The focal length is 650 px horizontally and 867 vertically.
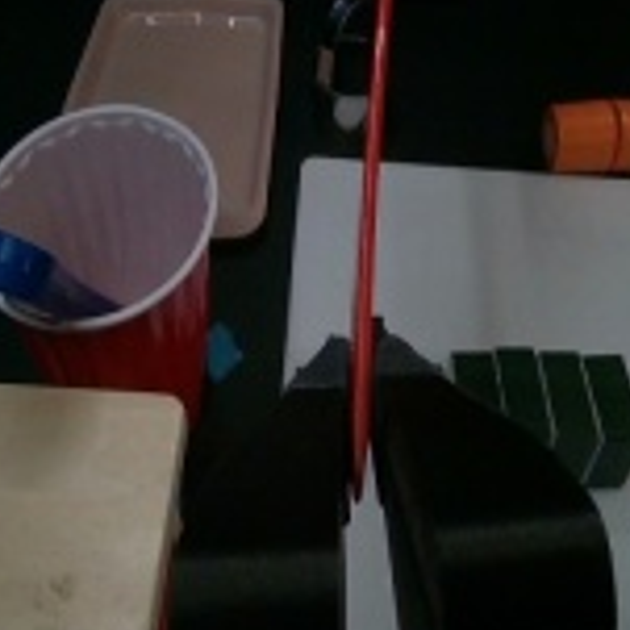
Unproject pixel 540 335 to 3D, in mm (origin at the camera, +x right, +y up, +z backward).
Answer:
(129, -9, -364)

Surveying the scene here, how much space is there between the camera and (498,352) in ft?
1.017

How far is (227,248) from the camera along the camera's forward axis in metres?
0.393

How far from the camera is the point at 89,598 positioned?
18.8 centimetres

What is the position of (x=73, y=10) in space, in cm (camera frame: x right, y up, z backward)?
(-19.9, 18.8, -52.2)

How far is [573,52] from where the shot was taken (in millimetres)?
504

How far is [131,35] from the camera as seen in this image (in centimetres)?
49.3

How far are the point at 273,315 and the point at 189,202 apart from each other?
9.3 cm

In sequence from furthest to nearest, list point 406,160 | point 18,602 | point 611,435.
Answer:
point 406,160, point 611,435, point 18,602

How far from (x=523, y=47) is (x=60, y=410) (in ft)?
1.398

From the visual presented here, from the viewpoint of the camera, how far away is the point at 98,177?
11.88 inches

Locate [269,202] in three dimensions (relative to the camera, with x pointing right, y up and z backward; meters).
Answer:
(-0.029, 0.055, -0.413)

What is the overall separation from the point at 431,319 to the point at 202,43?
251mm

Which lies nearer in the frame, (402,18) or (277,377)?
(277,377)

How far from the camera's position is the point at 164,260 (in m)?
0.320

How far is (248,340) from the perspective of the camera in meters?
0.359

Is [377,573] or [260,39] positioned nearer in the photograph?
[377,573]

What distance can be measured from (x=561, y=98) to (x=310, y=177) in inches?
8.13

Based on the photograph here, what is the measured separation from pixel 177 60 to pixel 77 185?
0.664 ft

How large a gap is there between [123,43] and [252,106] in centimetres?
11.9

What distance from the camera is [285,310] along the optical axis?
0.370 m

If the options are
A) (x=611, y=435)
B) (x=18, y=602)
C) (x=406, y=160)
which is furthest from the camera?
(x=406, y=160)

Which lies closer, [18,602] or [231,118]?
[18,602]
